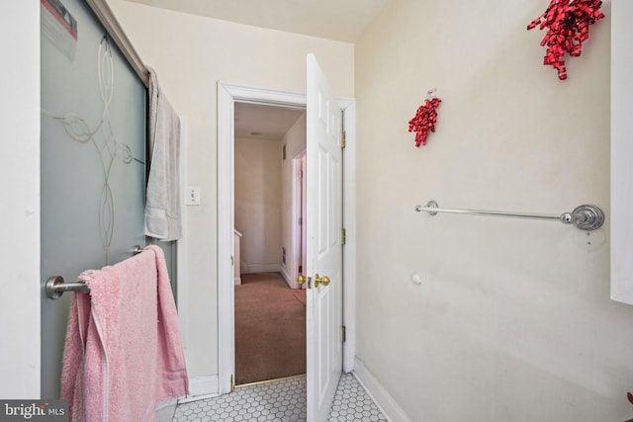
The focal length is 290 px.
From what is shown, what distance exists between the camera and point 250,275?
505 cm

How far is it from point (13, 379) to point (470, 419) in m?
1.33

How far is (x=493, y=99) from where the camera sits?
0.99 m

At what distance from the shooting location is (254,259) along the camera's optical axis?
207 inches

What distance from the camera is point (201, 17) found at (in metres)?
1.77

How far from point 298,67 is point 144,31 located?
0.92 metres

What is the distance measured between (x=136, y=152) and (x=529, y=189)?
1.48 meters

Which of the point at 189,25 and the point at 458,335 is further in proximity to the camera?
the point at 189,25

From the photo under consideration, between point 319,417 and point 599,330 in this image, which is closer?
point 599,330

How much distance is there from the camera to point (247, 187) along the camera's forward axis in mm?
5195

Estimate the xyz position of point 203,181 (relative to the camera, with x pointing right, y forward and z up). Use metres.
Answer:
(-0.71, 1.80, 0.18)

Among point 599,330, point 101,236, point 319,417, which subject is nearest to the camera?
point 599,330

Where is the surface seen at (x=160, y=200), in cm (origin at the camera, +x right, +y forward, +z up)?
(-72, 134, 5)

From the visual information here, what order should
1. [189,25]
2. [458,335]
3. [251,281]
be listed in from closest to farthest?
[458,335], [189,25], [251,281]

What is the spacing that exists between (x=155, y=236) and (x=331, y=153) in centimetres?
101

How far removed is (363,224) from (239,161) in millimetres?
3714

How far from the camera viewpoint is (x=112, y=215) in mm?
996

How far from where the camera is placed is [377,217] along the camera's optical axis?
176cm

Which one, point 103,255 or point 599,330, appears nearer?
point 599,330

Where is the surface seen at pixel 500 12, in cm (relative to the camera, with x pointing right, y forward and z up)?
(61, 95, 65)

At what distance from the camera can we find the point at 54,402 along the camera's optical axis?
568mm

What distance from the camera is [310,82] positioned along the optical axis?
129cm

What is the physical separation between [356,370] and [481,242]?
143 cm
